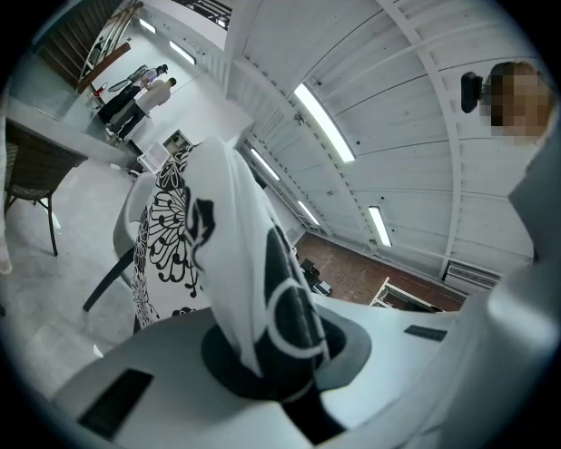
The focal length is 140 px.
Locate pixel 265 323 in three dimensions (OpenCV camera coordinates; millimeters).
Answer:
(-9, 62, 75)

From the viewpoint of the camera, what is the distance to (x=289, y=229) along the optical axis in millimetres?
5684

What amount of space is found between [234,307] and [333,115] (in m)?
2.36

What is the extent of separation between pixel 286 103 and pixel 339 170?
5.202 feet

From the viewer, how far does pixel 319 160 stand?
244.8 cm

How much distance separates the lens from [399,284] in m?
2.69

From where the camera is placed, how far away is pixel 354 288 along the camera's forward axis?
348.4cm

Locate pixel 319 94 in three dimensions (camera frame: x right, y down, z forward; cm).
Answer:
(53.0, -178.1, 139.8)

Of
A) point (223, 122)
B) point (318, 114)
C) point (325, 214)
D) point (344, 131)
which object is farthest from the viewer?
point (325, 214)

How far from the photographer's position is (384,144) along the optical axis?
4.618 feet

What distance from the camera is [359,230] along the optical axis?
3.79m

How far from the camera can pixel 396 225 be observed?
7.852 ft

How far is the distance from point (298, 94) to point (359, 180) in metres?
1.82

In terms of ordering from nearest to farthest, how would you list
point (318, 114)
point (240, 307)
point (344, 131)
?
point (240, 307) → point (318, 114) → point (344, 131)

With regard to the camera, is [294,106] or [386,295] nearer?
[294,106]

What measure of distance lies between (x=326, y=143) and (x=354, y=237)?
10.880ft

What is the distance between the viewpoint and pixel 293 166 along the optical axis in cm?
358.2

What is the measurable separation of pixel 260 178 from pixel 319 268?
13.422 feet

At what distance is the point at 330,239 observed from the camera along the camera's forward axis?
5.25 m

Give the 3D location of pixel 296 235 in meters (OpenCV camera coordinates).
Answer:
(0.685, 0.473, 5.873)

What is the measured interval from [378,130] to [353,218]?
2.52 metres

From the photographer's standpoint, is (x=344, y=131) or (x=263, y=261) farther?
(x=344, y=131)

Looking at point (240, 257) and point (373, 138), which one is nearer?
point (240, 257)
